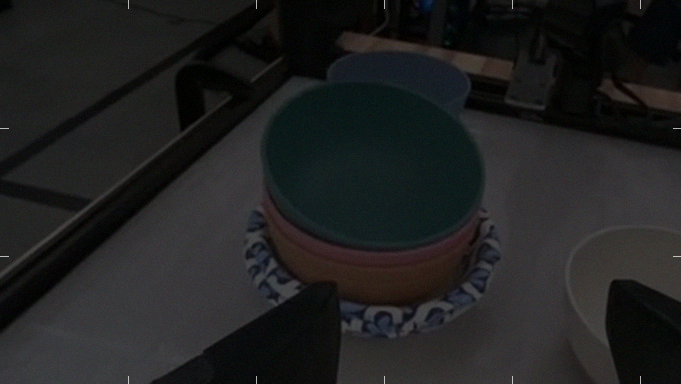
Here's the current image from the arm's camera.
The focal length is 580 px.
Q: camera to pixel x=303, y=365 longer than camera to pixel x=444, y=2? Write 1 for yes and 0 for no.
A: 0
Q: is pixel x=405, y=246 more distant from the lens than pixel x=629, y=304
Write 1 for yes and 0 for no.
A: 1
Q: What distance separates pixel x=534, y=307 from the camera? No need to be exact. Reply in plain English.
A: About 17 in from the camera.
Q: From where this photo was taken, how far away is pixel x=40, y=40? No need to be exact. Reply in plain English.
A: Its depth is about 135 in.
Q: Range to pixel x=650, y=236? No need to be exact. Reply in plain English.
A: 16 in.
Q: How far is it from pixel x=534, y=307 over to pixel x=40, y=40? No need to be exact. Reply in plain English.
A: They're about 141 in apart.
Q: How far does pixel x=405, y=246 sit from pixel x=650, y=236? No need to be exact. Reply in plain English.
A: It's about 8 in.
